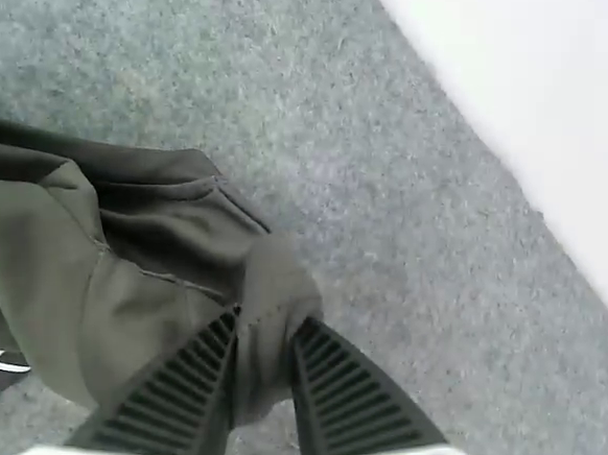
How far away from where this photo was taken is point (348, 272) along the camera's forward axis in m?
0.29

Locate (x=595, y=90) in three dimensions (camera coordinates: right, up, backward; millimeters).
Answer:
(169, 79, -274)

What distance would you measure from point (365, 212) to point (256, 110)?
9.3cm

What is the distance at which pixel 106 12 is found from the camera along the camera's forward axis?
0.806ft

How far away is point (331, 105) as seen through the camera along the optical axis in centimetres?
29.5

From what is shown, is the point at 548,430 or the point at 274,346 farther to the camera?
the point at 548,430

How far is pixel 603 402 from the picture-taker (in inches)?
15.12

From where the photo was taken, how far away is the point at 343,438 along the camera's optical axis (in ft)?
0.28

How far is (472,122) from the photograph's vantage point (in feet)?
1.11

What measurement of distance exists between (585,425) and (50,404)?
0.39 m

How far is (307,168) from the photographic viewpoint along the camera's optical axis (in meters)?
0.29

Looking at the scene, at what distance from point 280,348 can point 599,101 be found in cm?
26.1

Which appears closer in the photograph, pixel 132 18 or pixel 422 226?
pixel 132 18

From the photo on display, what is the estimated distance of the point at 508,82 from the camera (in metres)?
0.30

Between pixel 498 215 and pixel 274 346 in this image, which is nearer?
pixel 274 346

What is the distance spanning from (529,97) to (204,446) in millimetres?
298

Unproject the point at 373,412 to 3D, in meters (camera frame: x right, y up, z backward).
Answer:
(0.013, -0.035, -0.089)

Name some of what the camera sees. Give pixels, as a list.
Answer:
- olive shirt (117, 288)
